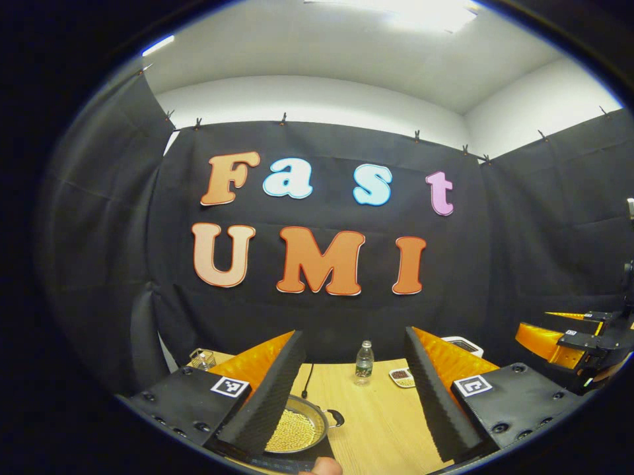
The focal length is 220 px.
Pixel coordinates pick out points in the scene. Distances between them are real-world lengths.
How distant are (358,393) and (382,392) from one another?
0.290 feet

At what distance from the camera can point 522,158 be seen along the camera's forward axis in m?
0.676

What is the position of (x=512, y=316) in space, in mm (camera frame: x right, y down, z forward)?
(847, 409, 573)

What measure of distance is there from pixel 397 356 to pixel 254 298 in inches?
30.36

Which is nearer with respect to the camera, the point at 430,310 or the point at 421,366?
the point at 421,366

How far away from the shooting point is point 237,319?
898 mm

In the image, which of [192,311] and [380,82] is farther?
[380,82]

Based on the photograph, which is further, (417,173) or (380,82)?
(380,82)

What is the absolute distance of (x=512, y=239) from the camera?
0.694 m

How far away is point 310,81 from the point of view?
139.5cm

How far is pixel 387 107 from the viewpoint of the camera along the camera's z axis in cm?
139.2

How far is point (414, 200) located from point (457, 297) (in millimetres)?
625

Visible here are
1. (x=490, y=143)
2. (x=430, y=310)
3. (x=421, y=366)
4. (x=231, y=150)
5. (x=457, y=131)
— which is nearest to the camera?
(x=421, y=366)

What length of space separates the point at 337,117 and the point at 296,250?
1.193 m

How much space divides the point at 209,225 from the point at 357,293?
79.4 cm

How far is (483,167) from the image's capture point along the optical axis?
963mm

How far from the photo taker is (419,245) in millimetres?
916

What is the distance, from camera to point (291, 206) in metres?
0.960

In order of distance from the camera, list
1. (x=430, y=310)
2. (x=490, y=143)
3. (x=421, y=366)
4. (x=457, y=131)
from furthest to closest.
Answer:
1. (x=457, y=131)
2. (x=490, y=143)
3. (x=430, y=310)
4. (x=421, y=366)

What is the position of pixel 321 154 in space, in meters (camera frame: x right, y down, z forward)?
(0.009, -0.475, 0.997)

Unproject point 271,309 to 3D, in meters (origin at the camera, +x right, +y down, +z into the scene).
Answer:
(-0.218, 0.366, 0.901)

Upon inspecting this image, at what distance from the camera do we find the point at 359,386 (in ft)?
1.968

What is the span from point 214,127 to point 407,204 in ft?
4.084
